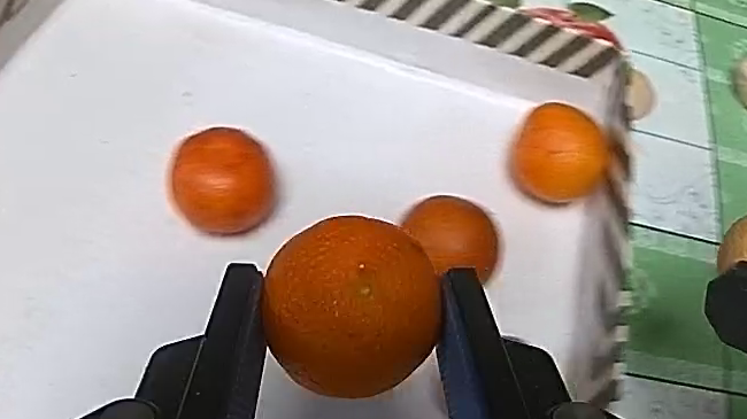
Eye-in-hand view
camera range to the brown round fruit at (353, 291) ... 10.6 centimeters
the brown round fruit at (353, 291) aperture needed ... 2.8 centimeters
